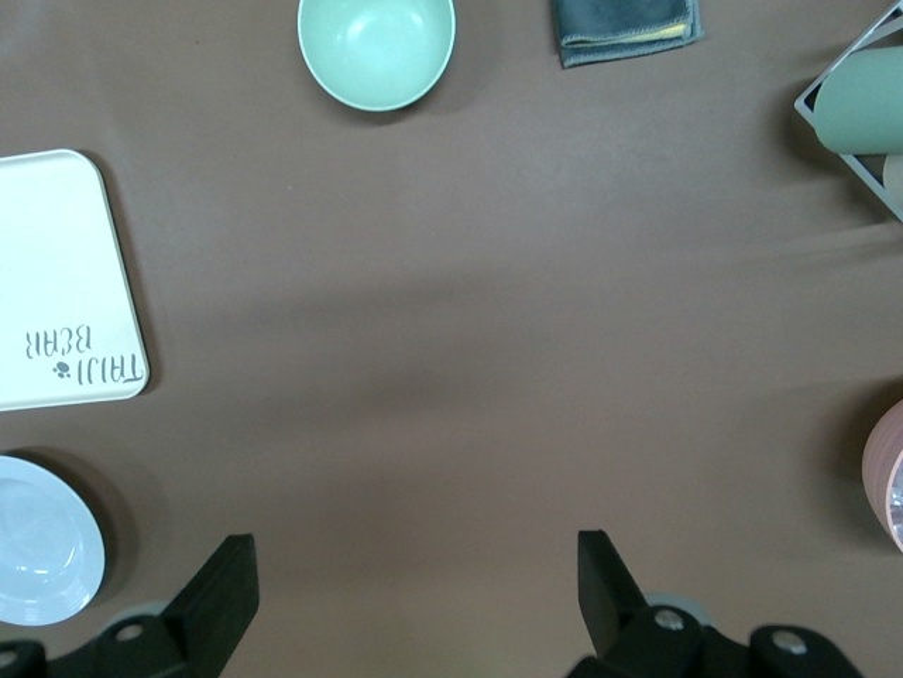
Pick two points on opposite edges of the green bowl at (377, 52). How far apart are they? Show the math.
Physical size ≈ 13.0 cm
Opposite edges: (304, 56), (450, 56)
Apparent size = 450 − 304 = 146 px
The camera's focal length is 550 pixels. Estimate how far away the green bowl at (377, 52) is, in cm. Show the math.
Depth = focal length × physical size / apparent size = 550 × 13.0 / 146 = 49.0 cm
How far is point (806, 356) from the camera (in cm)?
54.1
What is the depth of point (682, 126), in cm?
50.5
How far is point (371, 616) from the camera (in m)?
0.65
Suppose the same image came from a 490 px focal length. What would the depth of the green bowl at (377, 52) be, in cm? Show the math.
Depth = focal length × physical size / apparent size = 490 × 13.0 / 146 = 43.6 cm
